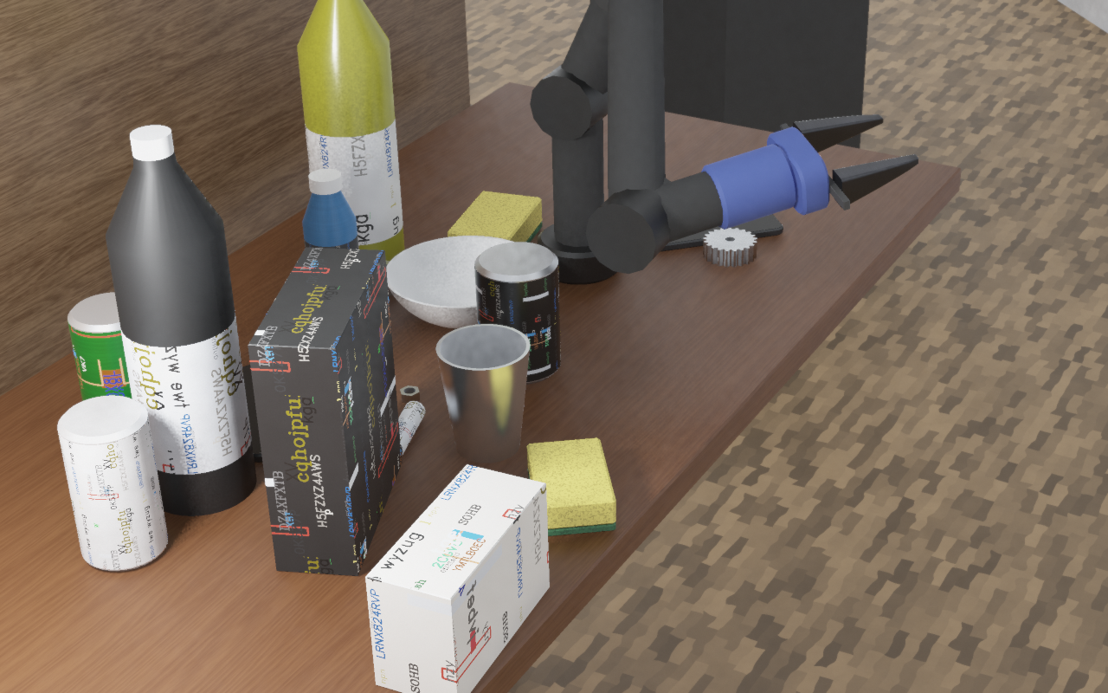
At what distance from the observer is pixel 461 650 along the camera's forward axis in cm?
117.8

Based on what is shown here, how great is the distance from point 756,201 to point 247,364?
490 millimetres

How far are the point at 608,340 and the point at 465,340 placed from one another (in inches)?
8.29

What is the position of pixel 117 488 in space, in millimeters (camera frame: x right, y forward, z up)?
(-324, 1298, -105)

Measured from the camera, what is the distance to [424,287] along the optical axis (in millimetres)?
1711

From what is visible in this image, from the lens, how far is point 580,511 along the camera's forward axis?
1355 mm

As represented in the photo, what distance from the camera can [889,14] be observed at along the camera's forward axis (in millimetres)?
5265

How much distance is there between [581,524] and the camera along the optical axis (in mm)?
1361

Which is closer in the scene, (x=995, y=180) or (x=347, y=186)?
(x=347, y=186)

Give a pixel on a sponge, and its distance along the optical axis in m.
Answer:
(574, 485), 1.373 m

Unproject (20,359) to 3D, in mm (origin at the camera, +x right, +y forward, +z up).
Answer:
(-512, 1681, -12)

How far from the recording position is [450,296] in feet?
5.61

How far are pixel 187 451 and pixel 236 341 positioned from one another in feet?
0.31

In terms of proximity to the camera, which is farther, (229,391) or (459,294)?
(459,294)

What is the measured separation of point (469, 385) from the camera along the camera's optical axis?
141.0 centimetres

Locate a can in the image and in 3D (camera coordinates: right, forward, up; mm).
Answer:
(113,482), at (-326, 1295, -101)

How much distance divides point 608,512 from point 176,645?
341mm

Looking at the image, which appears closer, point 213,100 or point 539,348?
point 539,348

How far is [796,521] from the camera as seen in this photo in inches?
117.92
